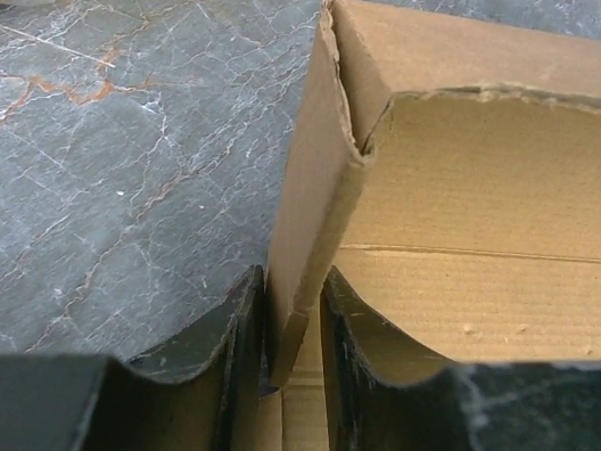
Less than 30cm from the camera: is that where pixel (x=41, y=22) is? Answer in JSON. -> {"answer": true}
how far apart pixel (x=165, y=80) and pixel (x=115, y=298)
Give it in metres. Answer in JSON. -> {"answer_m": 0.091}
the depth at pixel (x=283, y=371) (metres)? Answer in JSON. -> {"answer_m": 0.133}
